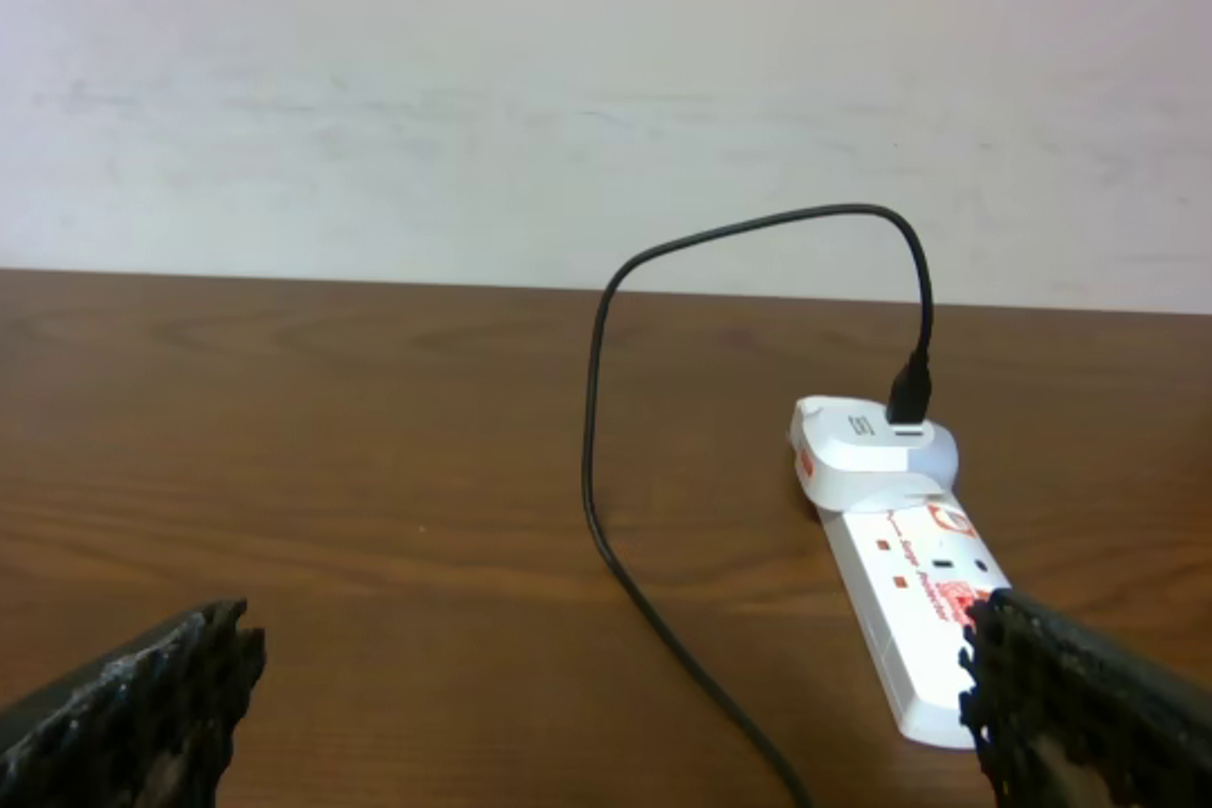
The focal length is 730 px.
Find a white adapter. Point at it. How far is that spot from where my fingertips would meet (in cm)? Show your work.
Where the fingertips would meet: at (591, 667), depth ≈ 9.5 cm
White adapter: at (876, 470), depth ≈ 32.7 cm
Ahead = object depth - fingertip depth = 32.7 - 9.5 = 23.2 cm
Right of the fingertips ≈ 12.8 cm
Down from the fingertips ≈ -0.3 cm
Straight-line distance = √(ahead² + right² + down²) = √(23.2² + 12.8² + (-0.3)²) = 26.5 cm
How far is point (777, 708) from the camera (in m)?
0.28
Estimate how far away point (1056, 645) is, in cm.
7.7
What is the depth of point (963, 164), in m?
0.56
